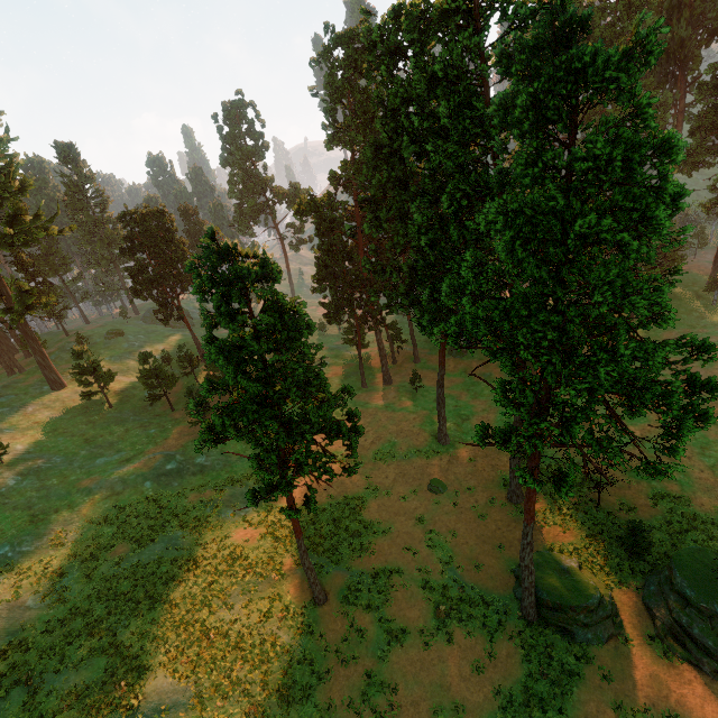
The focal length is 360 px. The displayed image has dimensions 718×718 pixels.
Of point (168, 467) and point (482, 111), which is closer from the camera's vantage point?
point (482, 111)

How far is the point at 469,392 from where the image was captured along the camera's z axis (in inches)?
1948

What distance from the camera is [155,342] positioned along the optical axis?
6488 cm

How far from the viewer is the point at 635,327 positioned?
584 inches

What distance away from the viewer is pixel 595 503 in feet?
96.9

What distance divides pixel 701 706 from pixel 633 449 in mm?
20136

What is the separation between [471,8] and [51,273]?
260 feet

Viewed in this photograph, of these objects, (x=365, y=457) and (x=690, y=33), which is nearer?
(x=365, y=457)

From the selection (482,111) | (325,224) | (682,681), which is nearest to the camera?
(482,111)

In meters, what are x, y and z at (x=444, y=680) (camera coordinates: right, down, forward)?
(4.92, 18.41, 20.56)

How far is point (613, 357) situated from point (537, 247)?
4.53 meters

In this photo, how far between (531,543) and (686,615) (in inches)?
357

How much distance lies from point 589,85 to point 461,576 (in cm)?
2842

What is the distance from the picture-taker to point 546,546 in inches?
1075

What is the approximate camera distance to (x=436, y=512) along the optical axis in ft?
102

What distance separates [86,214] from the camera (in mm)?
66250

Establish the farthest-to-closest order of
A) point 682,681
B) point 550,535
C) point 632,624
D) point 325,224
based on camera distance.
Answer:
point 325,224, point 550,535, point 632,624, point 682,681

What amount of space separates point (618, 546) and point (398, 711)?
61.2ft

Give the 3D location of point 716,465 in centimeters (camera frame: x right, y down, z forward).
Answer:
(3065, 909, 3080)

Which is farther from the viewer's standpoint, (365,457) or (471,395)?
(471,395)

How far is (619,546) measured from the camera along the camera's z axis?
26.0 meters

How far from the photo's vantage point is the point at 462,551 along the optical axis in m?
27.8

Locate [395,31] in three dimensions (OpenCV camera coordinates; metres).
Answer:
(2.34, -21.02, 23.08)
